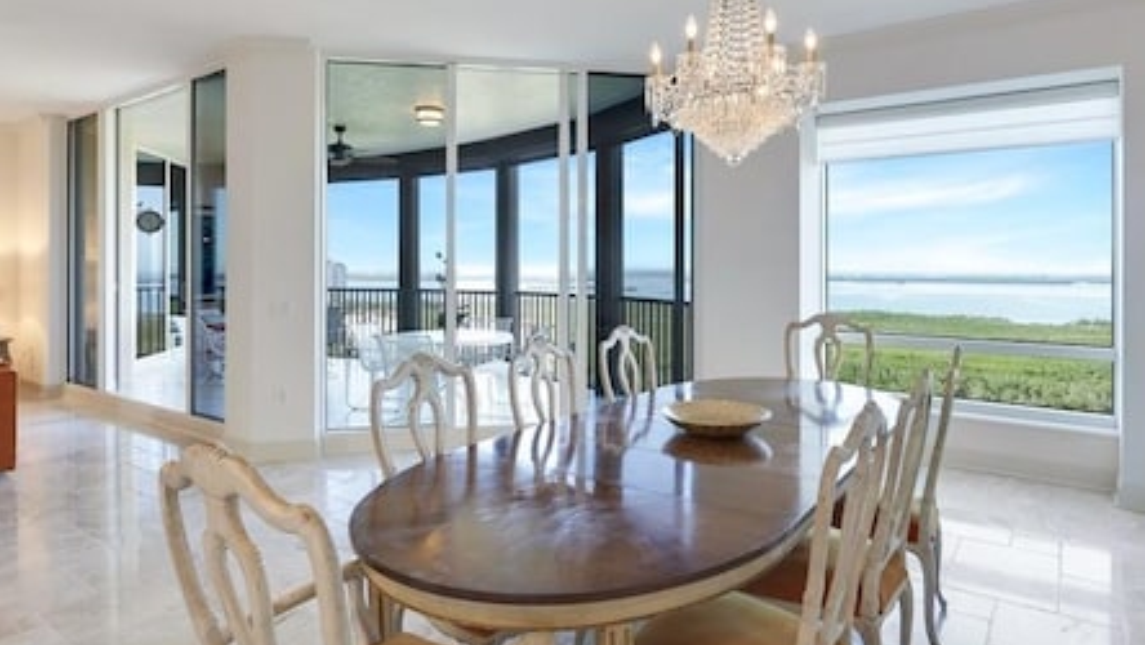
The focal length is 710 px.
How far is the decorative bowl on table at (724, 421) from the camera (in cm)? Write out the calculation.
Edge pixels: (664, 417), (770, 417)
Actual span ≈ 37.6 cm
Span in pixels = 770 − 664 = 106 px
Distance from the camera = focal length × actual span / span in pixels = 710 × 37.6 / 106 = 251.8 cm
